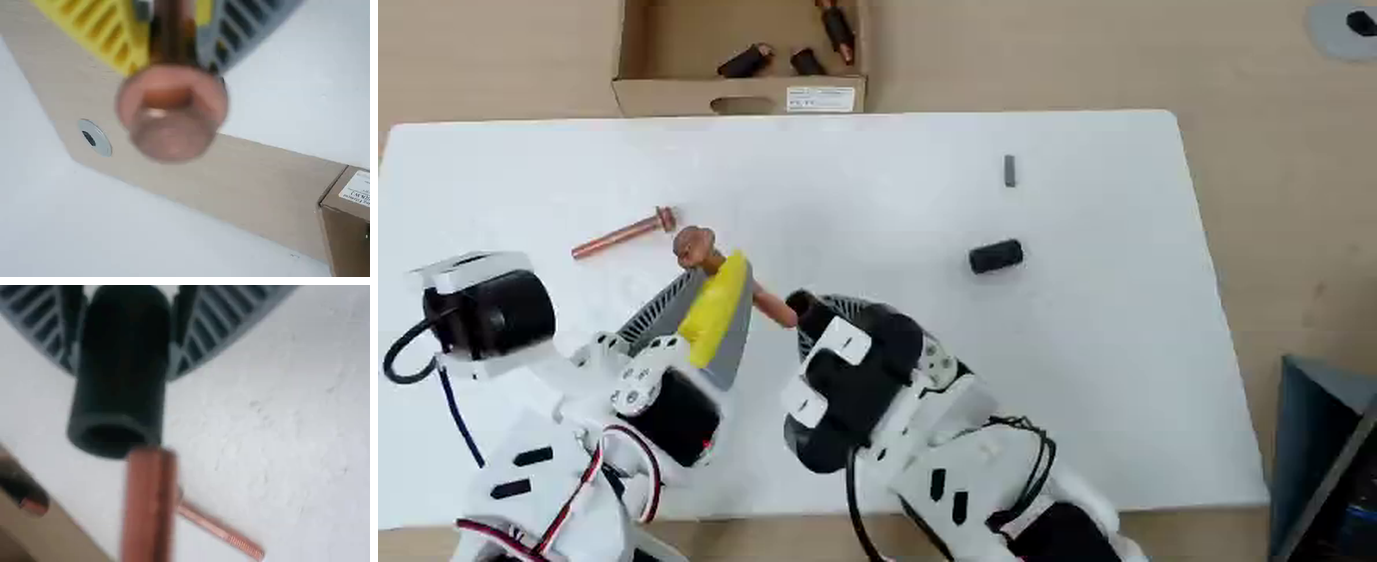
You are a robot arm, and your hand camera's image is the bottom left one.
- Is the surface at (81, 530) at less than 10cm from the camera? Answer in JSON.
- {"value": false}
